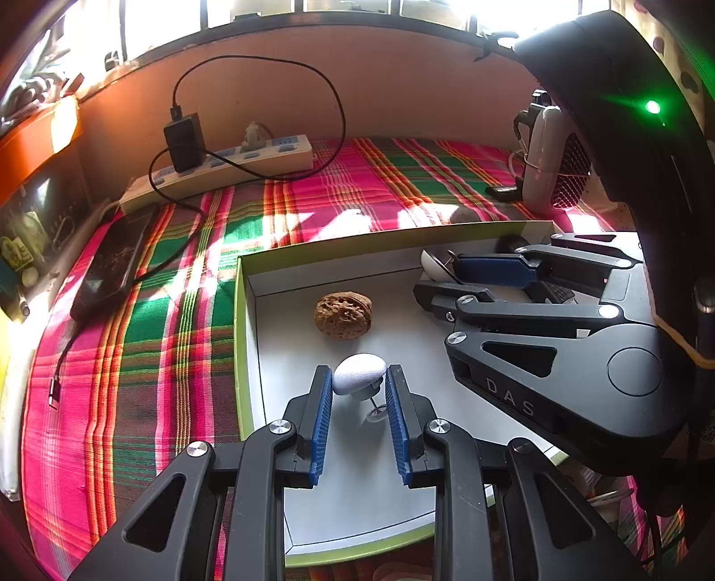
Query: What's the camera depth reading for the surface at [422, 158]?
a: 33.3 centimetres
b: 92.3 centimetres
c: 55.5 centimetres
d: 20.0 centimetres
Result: a
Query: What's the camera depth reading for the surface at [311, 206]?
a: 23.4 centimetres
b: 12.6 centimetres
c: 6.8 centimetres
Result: a
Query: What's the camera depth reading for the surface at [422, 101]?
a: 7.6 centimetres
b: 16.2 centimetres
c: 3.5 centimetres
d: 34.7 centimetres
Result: d
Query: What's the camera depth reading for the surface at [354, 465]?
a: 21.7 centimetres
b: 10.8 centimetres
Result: b
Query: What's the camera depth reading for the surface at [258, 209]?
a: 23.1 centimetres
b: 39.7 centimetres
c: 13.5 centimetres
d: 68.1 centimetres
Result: a
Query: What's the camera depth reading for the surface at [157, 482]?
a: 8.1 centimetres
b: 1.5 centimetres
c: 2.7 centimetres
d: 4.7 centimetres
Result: d
